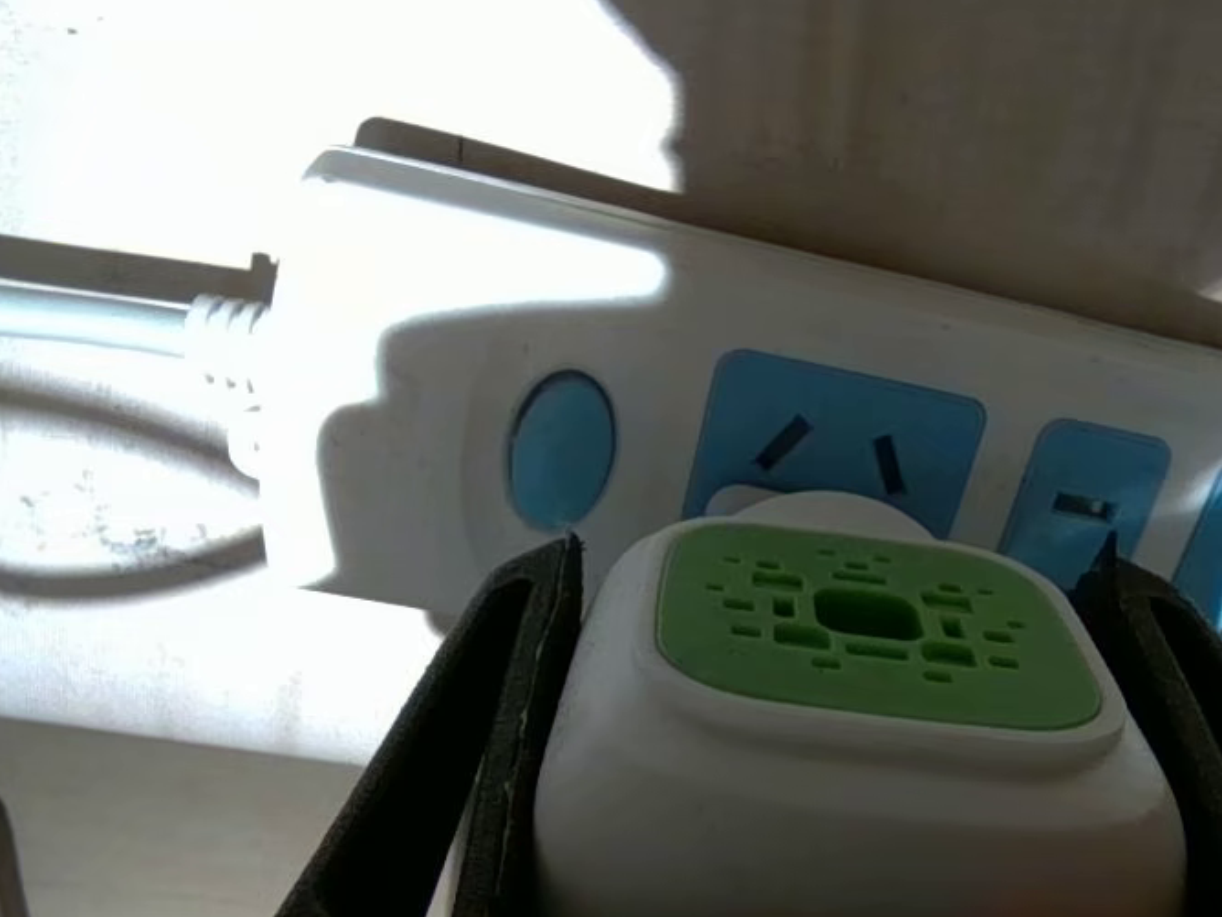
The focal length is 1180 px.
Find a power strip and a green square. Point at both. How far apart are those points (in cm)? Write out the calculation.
Power strip: at (551, 366), depth ≈ 15.0 cm
Green square: at (811, 617), depth ≈ 8.9 cm
Gap in the image plane ≈ 4.4 cm
Depth gap = 15.0 - 8.9 = 6.1 cm
Total distance = √(gap in the image plane² + depth gap²) = √(4.4² + 6.1²) = 7.5 cm
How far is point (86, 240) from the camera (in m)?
0.154
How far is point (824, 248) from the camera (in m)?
0.154
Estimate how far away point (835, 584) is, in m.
0.093
